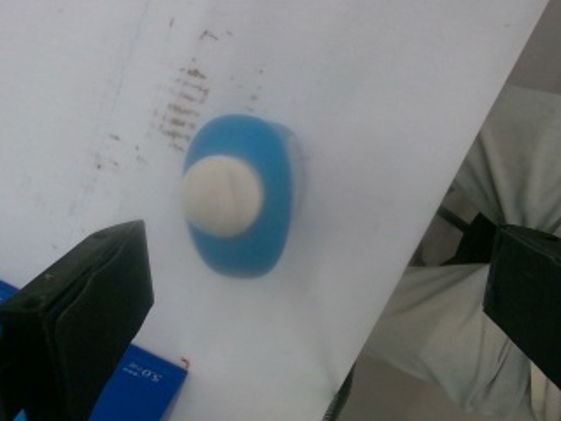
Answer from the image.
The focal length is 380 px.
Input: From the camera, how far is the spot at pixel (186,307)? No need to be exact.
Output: 0.37 meters, roughly.
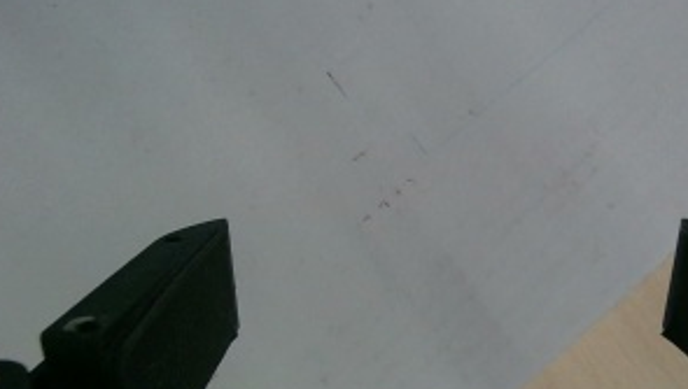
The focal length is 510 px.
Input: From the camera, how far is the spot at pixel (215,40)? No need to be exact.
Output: 0.27 meters, roughly.
